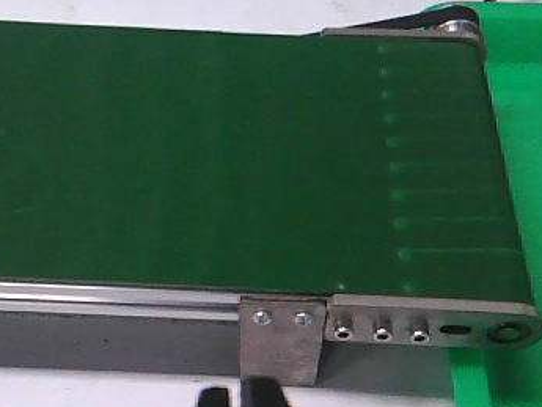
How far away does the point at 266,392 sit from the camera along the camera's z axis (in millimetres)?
108

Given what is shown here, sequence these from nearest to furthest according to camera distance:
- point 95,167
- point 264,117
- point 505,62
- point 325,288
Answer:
point 325,288, point 95,167, point 264,117, point 505,62

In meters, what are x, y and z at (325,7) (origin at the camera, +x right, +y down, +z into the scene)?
(0.035, -0.125, 0.503)

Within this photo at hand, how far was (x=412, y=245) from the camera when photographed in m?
0.30

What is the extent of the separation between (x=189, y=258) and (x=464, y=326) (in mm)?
107

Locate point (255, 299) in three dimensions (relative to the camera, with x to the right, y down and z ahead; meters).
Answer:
(-0.006, 0.036, 0.289)

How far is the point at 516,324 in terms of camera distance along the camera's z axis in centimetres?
29.1

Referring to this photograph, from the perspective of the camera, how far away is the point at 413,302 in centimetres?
28.8

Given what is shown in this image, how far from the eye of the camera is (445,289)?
0.29 metres

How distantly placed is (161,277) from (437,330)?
106 mm

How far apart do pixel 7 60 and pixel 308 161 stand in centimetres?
15.0

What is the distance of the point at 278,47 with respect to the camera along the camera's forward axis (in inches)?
14.79

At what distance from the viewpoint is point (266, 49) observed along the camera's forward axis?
0.37 meters

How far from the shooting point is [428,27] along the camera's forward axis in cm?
39.6

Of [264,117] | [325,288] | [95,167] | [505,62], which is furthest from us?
[505,62]

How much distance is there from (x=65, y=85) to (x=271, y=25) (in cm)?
17.6

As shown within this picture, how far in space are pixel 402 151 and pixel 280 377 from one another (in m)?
0.11

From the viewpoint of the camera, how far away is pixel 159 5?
1.627 feet

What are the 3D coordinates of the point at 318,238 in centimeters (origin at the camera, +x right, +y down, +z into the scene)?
(1.9, 1.4, 30.6)

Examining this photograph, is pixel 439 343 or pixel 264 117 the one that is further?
pixel 264 117

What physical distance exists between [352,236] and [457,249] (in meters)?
0.04

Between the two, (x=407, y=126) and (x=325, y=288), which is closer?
(x=325, y=288)

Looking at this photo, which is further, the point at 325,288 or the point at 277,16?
the point at 277,16
